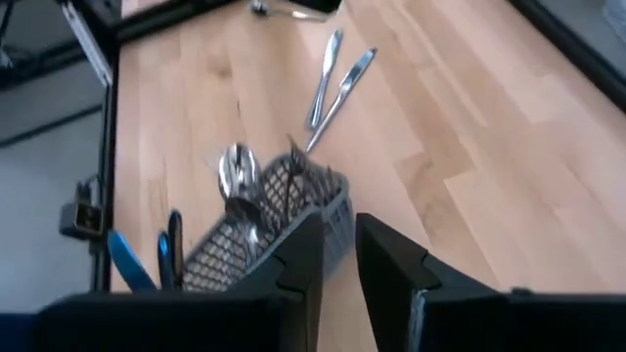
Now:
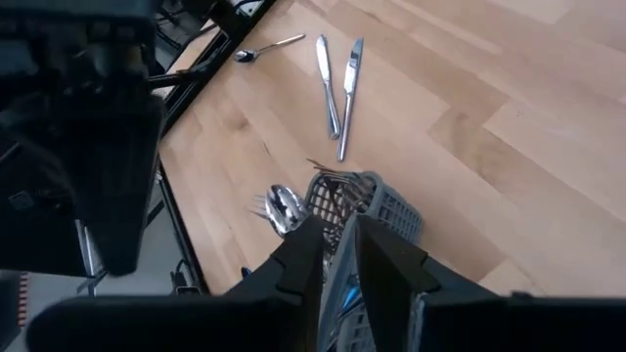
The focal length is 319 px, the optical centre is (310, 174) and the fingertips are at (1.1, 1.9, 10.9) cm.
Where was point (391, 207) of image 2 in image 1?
[342, 215]
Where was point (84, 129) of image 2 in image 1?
out of view
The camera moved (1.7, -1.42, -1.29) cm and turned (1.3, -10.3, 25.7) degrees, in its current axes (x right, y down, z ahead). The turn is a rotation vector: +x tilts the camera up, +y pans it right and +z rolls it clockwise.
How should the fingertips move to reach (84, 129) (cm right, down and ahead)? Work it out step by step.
Match in image 1: out of view, so can't triangulate
Depth by eye ≈ 13.6 cm
Right of the camera = (x - centre x) · depth / focal length = (84 - 310) · 13.6 / 319 = -9.6 cm
Down from the camera = (y - centre y) · depth / focal length = (129 - 174) · 13.6 / 319 = -1.9 cm
Offset = (right, down, depth) - fingertips = (-9.6, -1.9, 13.6) - (1.1, 1.9, 10.9) = (-10.7, -3.8, 2.7) cm
Between the fingers? no
